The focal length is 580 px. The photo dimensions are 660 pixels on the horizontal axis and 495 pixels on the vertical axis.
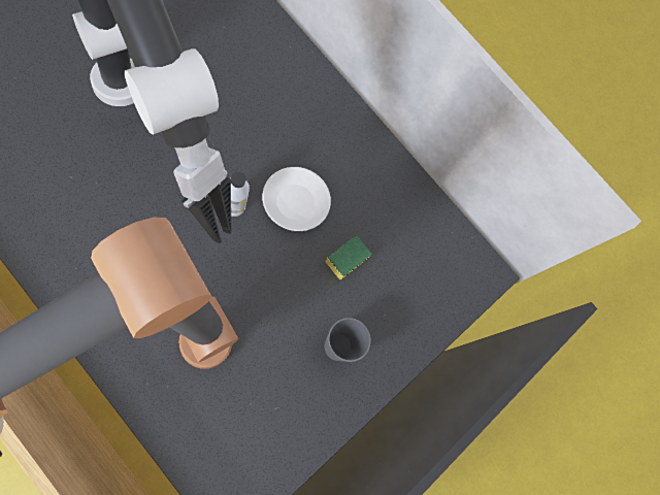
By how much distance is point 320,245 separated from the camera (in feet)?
4.29

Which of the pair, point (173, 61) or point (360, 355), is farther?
point (360, 355)

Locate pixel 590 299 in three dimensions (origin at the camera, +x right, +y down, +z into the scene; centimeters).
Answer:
(102.5, 20.5, 227.7)

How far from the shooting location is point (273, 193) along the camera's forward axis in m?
1.31

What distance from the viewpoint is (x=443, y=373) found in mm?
1706

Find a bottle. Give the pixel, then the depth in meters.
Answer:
(238,193), 1.179 meters

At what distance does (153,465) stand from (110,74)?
3.857 ft

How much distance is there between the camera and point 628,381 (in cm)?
220.5

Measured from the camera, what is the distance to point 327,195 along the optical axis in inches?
52.16

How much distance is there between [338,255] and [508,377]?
0.44 meters

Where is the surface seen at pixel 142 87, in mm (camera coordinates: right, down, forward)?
(-236, -202, 730)

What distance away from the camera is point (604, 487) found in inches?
81.09

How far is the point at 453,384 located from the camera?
1.52 meters

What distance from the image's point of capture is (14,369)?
0.58 meters

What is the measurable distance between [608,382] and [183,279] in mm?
2096

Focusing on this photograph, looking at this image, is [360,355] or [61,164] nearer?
[360,355]

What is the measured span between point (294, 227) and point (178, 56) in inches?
22.84

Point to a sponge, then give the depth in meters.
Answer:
(348, 257), 1.276 meters

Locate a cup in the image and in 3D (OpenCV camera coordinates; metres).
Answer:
[348, 340], at (0.039, 0.202, 1.252)

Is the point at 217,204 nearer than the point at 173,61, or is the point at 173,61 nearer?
the point at 173,61

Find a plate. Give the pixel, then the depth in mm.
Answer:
[296,198], 1327 mm
